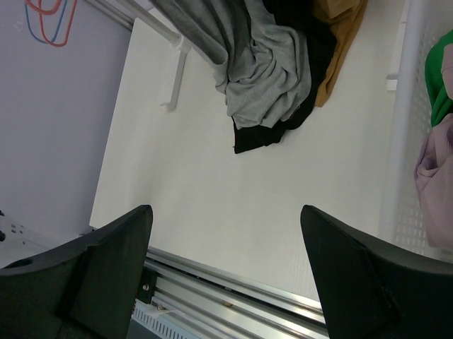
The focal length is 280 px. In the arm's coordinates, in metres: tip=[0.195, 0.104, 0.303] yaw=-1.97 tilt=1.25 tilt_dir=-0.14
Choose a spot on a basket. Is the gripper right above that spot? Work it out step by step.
Basket: pixel (429, 19)
Where the gripper would land: (364, 235)
Offset right in the picture ≈ 0.117 m
Offset up in the picture ≈ 0.212 m
Picture right, in the arm's axes = (cos(yaw), sin(yaw)) = (cos(-1.97), sin(-1.97)) = (-0.389, -0.921)
Picture up, in the arm's axes = (-sin(yaw), cos(yaw)) = (0.921, -0.389)
Move = offset right × picture right + offset up × picture up = 0.117 × (-0.389, -0.921) + 0.212 × (0.921, -0.389) = (0.150, -0.190) m
Target = tip + move = (0.195, 0.104) + (0.150, -0.190) = (0.345, -0.086) m
Distance to move = √(0.150² + (-0.190)²) = 0.242 m
Lined up (within 0.02 m)? 0.242 ≥ 0.02, so no
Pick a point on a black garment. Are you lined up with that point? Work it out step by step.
Black garment: pixel (293, 13)
Where the gripper would land: (364, 235)
Offset right in the picture ≈ -0.027 m
Offset up in the picture ≈ 0.306 m
Picture right, in the arm's axes = (cos(yaw), sin(yaw)) = (cos(-1.97), sin(-1.97)) = (-0.389, -0.921)
Picture up, in the arm's axes = (-sin(yaw), cos(yaw)) = (0.921, -0.389)
Move = offset right × picture right + offset up × picture up = -0.027 × (-0.389, -0.921) + 0.306 × (0.921, -0.389) = (0.292, -0.094) m
Target = tip + move = (0.195, 0.104) + (0.292, -0.094) = (0.487, 0.010) m
Distance to move = √(0.292² + (-0.094)²) = 0.307 m
Lined up (within 0.02 m)? 0.307 ≥ 0.02, so no
